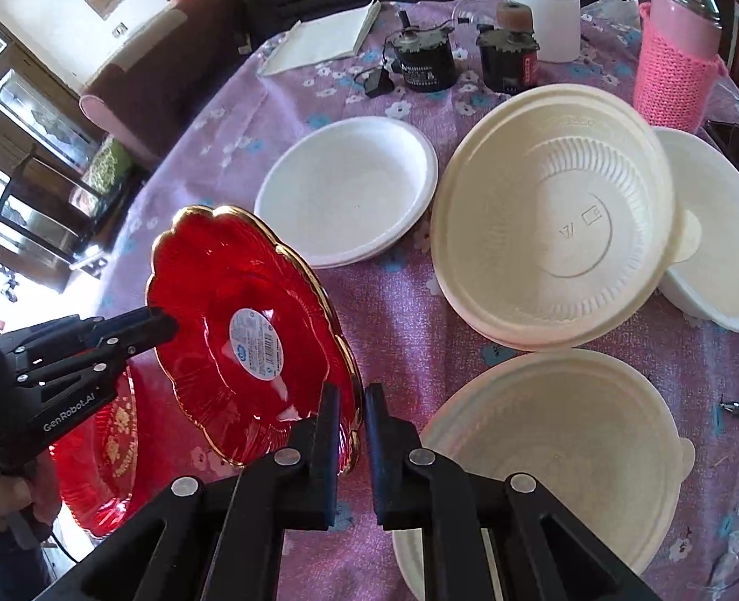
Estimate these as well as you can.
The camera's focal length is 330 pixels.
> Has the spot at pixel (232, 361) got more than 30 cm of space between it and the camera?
no
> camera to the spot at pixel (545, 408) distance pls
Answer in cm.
14.2 cm
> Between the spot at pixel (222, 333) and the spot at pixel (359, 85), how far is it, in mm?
313 mm
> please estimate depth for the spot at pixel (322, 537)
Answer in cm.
16.8 cm
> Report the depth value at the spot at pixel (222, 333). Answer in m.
0.188 m
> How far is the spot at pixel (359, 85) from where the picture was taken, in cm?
32.5 cm
